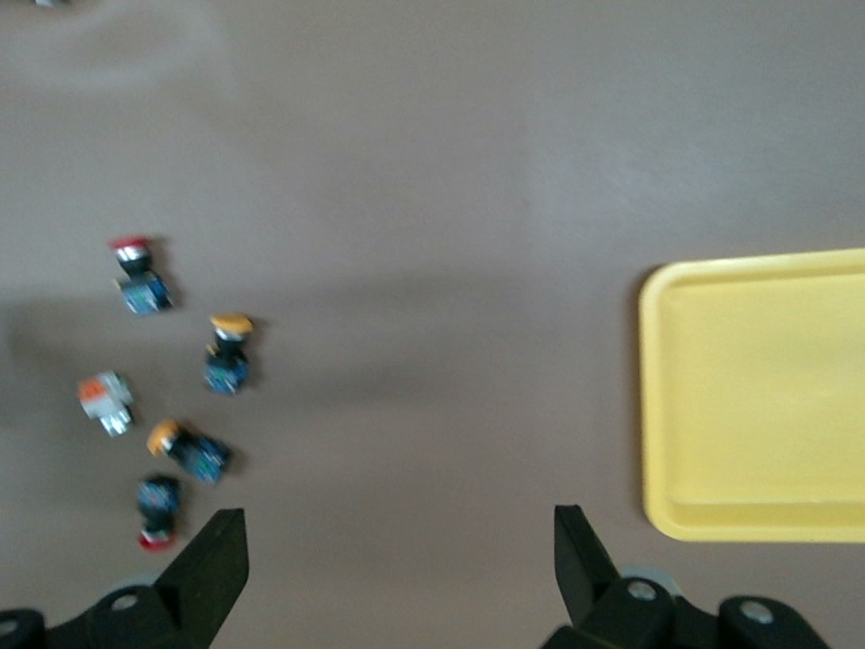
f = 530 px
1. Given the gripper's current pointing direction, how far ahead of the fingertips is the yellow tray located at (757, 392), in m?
0.316 meters.
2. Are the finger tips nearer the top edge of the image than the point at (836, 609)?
Yes.
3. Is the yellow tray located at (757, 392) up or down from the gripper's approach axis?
Down.
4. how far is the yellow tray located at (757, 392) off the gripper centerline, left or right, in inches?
Right 12.4 inches.
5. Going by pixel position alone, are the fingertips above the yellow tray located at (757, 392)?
No.
